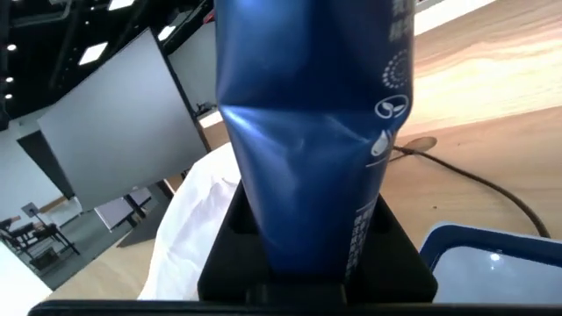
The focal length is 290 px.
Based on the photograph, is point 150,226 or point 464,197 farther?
point 150,226

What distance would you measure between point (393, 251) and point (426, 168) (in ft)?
1.16

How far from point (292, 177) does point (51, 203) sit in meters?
4.95

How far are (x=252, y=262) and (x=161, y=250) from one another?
31.8cm

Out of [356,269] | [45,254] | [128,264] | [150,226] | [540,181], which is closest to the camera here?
[356,269]

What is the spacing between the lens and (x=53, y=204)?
3.91 m

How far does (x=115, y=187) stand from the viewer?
73.4cm

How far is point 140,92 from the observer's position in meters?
0.60

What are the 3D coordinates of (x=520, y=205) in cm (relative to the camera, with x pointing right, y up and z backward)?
(21.0, -4.2, -25.2)

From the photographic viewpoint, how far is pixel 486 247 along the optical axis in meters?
0.16

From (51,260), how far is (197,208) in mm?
4282

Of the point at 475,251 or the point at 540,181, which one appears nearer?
the point at 475,251

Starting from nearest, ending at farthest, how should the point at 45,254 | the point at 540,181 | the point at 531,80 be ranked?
the point at 540,181
the point at 531,80
the point at 45,254

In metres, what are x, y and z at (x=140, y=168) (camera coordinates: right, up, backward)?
(-0.328, -0.023, -0.685)

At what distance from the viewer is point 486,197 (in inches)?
11.43

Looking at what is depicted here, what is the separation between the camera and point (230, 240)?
0.08m

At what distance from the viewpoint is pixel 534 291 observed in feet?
0.45

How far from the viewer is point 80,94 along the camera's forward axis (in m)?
0.65

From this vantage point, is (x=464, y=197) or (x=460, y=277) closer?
(x=460, y=277)

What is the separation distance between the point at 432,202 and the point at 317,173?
0.32 m

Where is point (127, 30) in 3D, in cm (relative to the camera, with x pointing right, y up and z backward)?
(-227.6, 192.0, -431.9)

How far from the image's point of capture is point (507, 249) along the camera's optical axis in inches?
6.17

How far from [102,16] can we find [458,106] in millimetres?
4653
